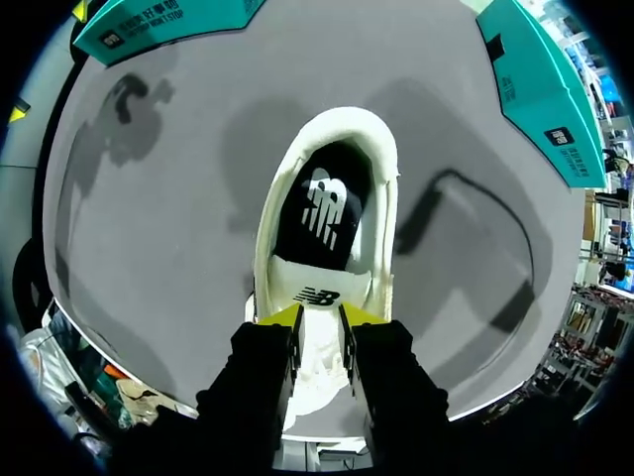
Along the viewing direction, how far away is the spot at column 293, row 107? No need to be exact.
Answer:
I'd say 7 in.
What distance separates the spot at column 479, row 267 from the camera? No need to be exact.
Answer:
Roughly 9 in.
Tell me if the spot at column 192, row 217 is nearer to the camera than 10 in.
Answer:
Yes
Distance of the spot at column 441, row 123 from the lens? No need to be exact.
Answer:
The depth is 8 in.
